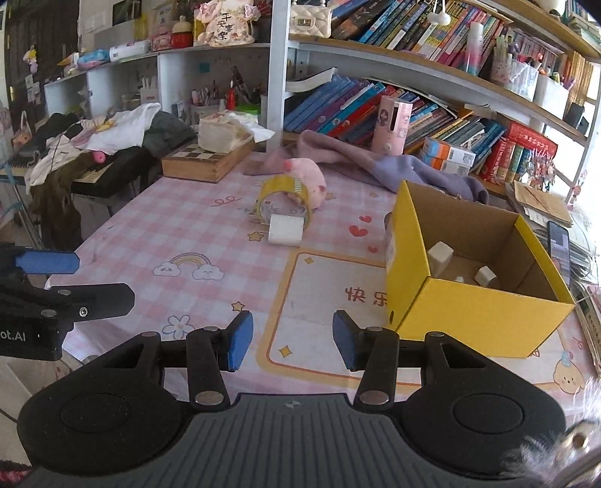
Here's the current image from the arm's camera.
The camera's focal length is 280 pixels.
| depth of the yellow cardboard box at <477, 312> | 24.1 cm |
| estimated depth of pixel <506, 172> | 68.0 cm |
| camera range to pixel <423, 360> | 7.5 cm |
